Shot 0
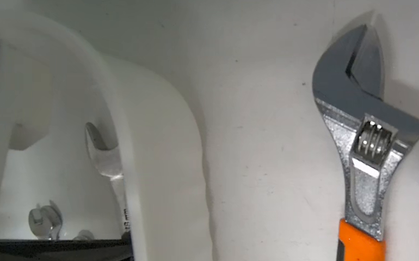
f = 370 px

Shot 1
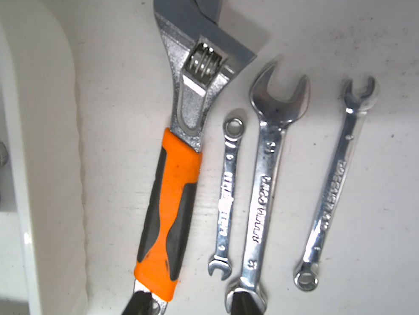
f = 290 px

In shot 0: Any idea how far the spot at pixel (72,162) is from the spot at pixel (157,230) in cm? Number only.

10.4

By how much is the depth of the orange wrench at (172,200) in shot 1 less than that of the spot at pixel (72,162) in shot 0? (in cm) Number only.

9.4

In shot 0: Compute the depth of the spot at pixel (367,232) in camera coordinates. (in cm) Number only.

15.3

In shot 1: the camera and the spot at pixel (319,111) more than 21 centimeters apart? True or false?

False.

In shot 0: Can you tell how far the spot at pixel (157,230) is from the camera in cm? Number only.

16.2

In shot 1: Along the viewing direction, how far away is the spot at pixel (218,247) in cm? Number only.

18.0

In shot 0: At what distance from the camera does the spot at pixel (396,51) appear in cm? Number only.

15.5

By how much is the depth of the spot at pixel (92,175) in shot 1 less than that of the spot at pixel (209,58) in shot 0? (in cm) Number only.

3.2

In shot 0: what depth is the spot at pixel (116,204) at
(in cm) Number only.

23.5

